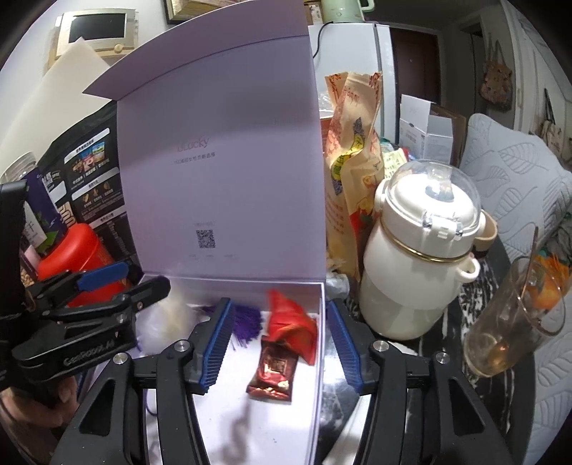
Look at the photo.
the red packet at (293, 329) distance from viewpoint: 0.190 m
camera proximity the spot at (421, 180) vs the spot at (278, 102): the spot at (421, 180)
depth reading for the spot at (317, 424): 0.109 m
